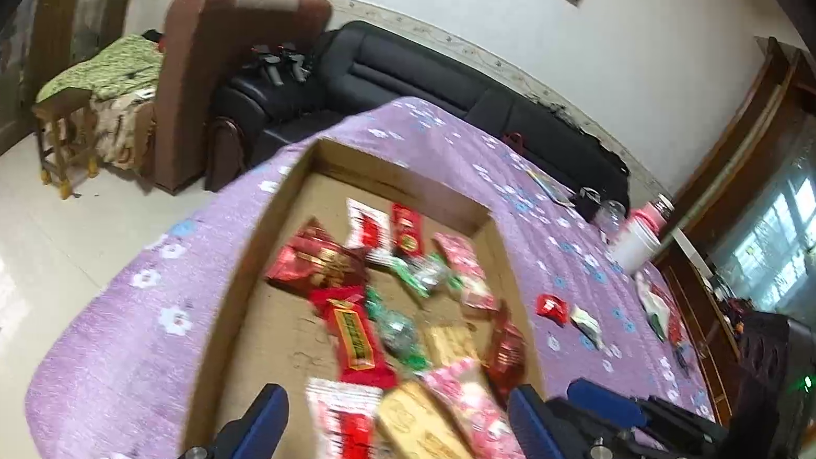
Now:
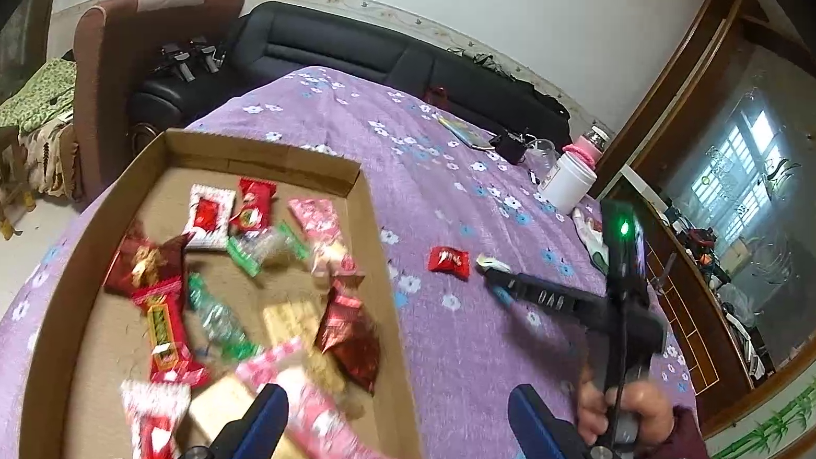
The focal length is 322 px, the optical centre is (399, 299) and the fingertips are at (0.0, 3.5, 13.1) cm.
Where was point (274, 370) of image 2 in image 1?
[458, 383]
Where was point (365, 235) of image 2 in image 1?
[500, 276]
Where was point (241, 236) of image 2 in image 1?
[404, 258]
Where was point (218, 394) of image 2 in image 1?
[405, 399]
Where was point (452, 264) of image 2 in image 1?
[556, 311]
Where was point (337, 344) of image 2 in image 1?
[506, 367]
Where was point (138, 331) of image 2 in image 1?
[311, 329]
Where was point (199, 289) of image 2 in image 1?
[376, 300]
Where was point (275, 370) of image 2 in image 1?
[458, 383]
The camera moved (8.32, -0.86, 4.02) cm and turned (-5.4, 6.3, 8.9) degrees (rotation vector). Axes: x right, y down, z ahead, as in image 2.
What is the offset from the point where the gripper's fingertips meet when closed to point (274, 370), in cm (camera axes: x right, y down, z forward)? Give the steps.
In image 1: (458, 383)
Lens distortion: small
Corrected for the turn = (458, 383) rotated by (5.4, -6.3, -8.9) degrees = (431, 343)
Parallax in x = 431 - 274 = 157 px
Pixels from centre = 431 - 399 = 32 px
Depth = (focal length * move right - pixels from centre * move ahead) / parallax = (322 * 8.32 - 32 * 4.02) / 157 = (2679.04 - 128.64) / 157 = 2550.4 / 157 = 16.2 cm
Right of the camera ~ -6.7 cm
Down from the camera ~ 3.8 cm
Offset = (right, down, depth) - fingertips = (-6.7, 3.8, 16.2) - (0.0, 3.5, 13.1) = (-6.7, 0.3, 3.1) cm
Between the fingers? no
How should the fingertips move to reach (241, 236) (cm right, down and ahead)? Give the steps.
In image 1: (404, 258)
Lens distortion: too large to triangulate
Depth ~ 20.7 cm
Right of the camera ~ -11.3 cm
Down from the camera ~ -4.5 cm
Offset = (right, down, depth) - fingertips = (-11.3, -4.5, 20.7) - (0.0, 3.5, 13.1) = (-11.3, -8.0, 7.6) cm
Between the fingers? no
